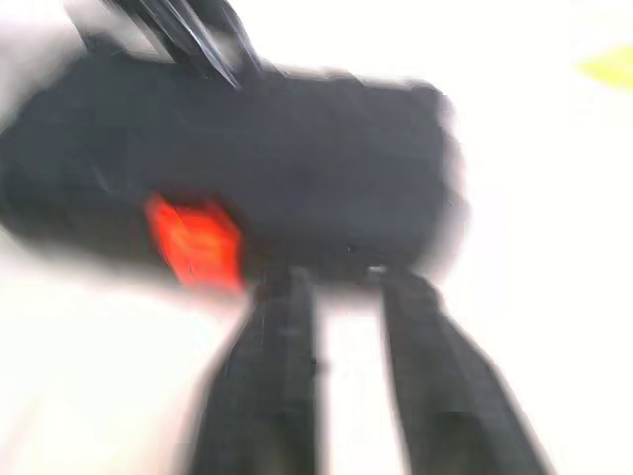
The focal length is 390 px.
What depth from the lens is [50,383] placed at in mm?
185

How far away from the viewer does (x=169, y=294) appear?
0.205 m

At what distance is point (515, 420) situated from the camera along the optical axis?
62 mm

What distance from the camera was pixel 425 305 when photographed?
7.4 cm

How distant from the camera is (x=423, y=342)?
6.7cm

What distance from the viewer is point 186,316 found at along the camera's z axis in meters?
0.198

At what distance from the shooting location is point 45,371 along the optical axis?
187mm
